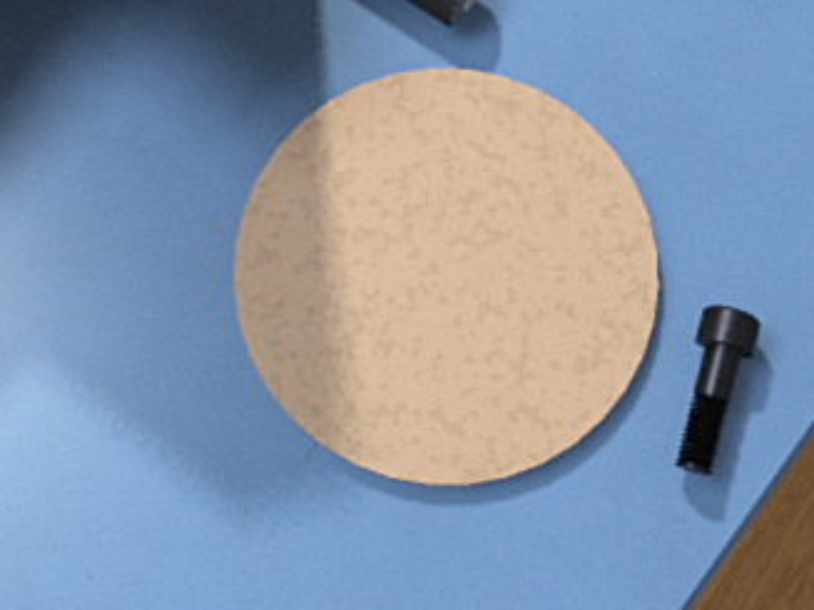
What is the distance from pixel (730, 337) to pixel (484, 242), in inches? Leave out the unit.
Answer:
2
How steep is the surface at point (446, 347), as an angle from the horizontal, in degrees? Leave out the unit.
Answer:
0
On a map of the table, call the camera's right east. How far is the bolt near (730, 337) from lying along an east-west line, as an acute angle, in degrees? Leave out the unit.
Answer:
72
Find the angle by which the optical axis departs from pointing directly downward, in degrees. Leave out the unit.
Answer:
11
